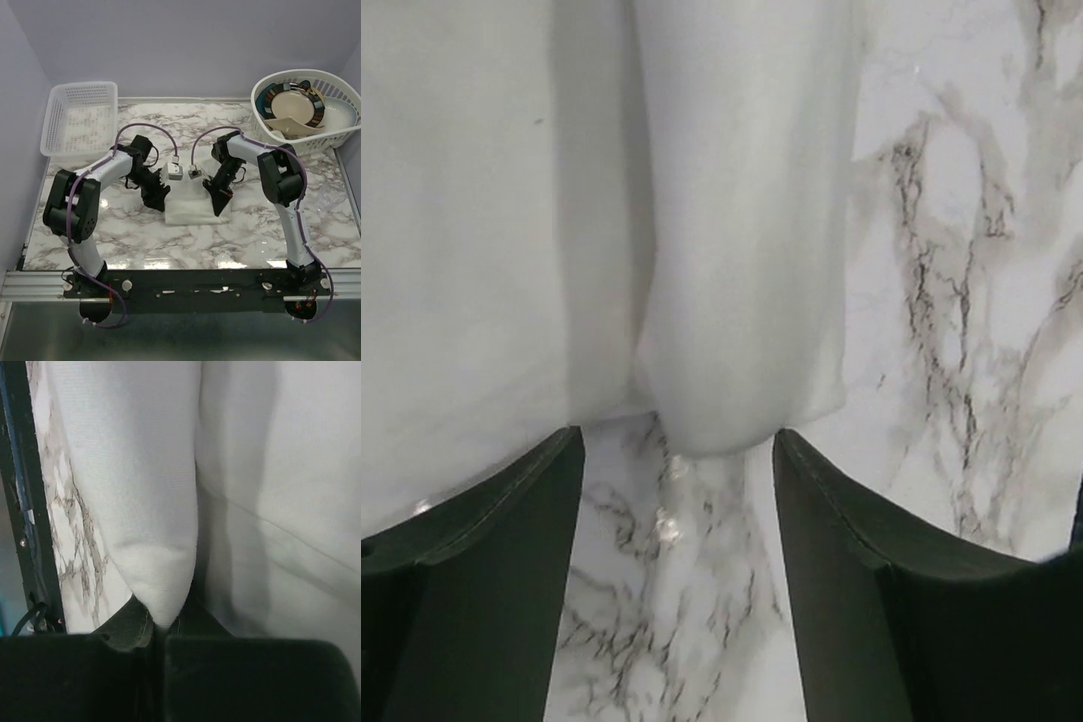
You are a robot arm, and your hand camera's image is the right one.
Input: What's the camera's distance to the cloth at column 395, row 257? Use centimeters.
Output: 15.0
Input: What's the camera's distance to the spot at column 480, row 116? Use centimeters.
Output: 15.1
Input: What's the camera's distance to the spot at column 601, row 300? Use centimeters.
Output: 17.2
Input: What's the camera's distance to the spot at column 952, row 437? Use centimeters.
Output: 23.0
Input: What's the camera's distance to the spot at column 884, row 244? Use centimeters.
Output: 20.5
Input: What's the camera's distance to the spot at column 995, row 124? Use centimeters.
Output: 21.4
